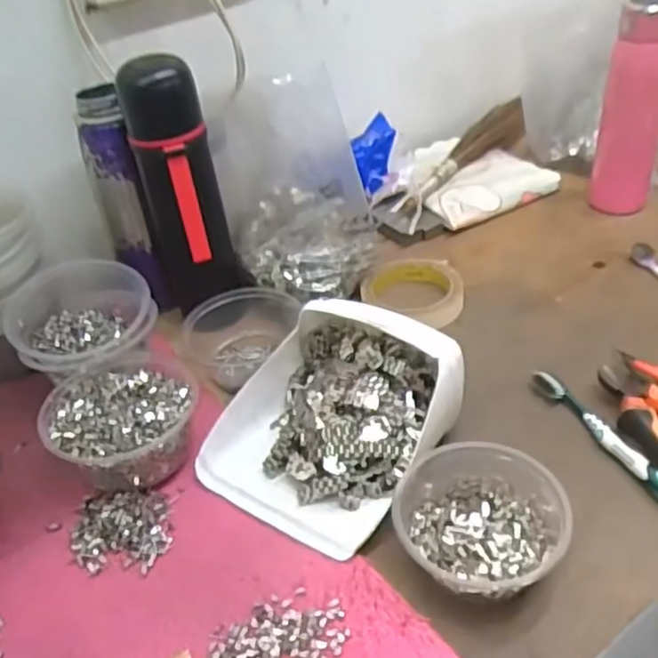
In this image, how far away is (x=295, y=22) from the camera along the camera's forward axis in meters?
0.75

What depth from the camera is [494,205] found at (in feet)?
2.60

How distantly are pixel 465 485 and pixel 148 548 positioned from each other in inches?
8.76

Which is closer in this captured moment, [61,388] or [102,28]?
[61,388]

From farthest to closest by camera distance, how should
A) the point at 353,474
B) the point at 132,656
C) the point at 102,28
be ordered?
the point at 102,28 → the point at 353,474 → the point at 132,656

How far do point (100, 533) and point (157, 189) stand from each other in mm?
281

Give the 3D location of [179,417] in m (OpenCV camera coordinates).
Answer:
(-0.109, 0.064, 0.506)

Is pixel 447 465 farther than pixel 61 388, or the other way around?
pixel 61 388

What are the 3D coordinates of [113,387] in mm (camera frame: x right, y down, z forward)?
(-169, 46, 546)

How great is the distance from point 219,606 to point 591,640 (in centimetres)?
22.9

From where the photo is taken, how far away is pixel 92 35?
63.9cm

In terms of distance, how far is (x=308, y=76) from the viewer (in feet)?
1.93

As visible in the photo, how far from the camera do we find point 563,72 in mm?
823

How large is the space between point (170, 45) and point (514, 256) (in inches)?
15.99

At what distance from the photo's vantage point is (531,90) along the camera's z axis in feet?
2.72

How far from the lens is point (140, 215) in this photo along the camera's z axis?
65.9cm

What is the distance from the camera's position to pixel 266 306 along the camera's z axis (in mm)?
695

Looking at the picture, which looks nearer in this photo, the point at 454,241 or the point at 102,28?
the point at 102,28

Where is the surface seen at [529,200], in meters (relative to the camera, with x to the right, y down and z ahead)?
(0.232, -0.149, 0.804)

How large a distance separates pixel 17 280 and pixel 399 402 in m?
0.33

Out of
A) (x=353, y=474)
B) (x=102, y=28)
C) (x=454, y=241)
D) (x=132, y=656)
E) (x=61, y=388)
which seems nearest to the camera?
(x=132, y=656)

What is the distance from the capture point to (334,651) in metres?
0.41

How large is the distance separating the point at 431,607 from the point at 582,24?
0.68 meters
